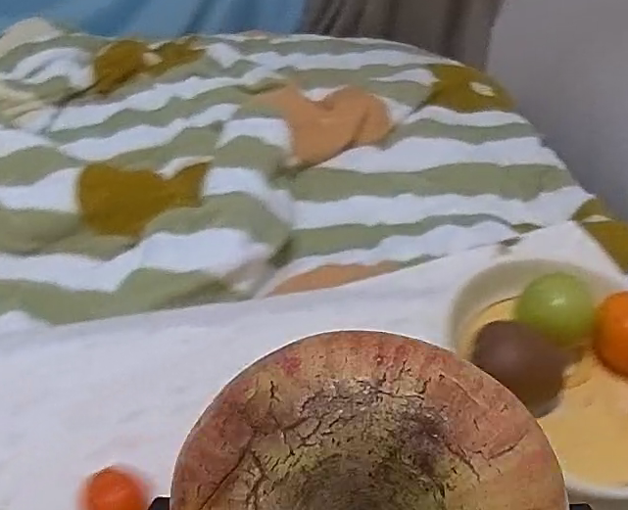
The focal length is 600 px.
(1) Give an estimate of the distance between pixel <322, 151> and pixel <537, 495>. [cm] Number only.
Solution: 85.2
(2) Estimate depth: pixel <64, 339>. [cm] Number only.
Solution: 36.7
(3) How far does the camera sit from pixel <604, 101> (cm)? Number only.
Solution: 105.0
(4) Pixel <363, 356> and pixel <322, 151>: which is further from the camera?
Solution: pixel <322, 151>
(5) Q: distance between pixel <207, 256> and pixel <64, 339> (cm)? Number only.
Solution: 26.7
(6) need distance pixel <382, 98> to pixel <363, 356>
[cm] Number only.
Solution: 96.5
